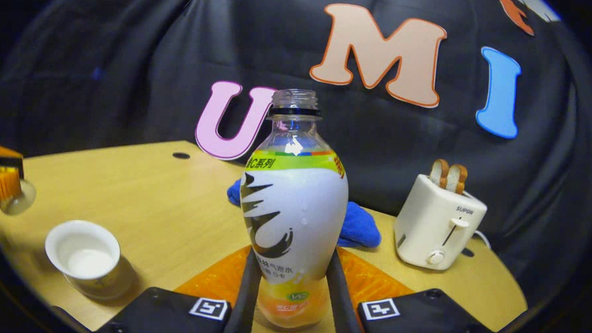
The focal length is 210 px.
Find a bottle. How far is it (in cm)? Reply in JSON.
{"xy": [294, 183], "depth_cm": 10.6}
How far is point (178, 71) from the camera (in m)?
0.749
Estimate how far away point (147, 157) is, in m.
0.524
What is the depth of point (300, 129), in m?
0.123
